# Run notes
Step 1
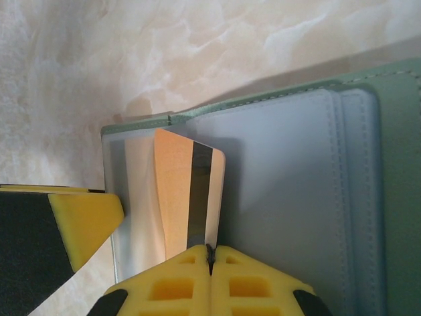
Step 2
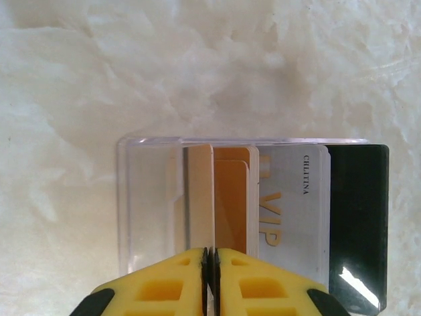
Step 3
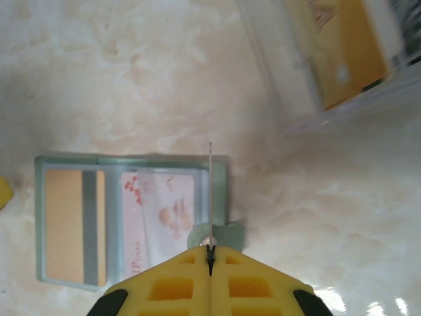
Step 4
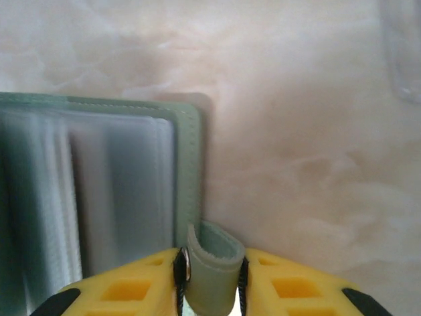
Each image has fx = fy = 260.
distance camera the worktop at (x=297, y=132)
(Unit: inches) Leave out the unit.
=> 3.0
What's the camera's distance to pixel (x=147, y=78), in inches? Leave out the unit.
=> 3.6
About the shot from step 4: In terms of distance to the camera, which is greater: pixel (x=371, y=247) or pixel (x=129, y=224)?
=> pixel (x=129, y=224)
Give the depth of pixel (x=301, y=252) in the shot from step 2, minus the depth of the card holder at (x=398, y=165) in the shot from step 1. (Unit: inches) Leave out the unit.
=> 2.4
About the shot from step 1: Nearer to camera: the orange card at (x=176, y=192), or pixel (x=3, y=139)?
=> orange card at (x=176, y=192)
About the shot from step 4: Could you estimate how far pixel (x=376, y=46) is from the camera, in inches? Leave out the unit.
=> 2.5
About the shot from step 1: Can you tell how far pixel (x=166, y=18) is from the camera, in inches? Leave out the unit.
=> 5.1
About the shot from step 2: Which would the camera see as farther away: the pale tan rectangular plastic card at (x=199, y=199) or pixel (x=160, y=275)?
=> pale tan rectangular plastic card at (x=199, y=199)
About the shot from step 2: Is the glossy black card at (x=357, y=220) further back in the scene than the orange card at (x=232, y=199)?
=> Yes.
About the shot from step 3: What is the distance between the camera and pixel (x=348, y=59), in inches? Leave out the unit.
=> 4.5
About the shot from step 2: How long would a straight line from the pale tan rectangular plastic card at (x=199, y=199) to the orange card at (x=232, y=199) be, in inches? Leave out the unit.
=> 0.5
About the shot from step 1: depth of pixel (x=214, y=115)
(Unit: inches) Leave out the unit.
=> 4.2
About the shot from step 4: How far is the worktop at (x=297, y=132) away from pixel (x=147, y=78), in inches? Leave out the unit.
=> 2.1
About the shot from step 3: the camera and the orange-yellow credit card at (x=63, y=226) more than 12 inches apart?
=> No.
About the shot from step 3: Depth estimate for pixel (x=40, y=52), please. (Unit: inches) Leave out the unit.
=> 8.5
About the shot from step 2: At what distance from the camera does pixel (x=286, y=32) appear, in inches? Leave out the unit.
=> 7.6
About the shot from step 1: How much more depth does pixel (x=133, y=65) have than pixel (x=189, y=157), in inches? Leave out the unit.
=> 1.9
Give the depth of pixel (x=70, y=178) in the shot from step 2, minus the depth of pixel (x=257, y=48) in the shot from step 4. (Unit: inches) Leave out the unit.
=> 2.2
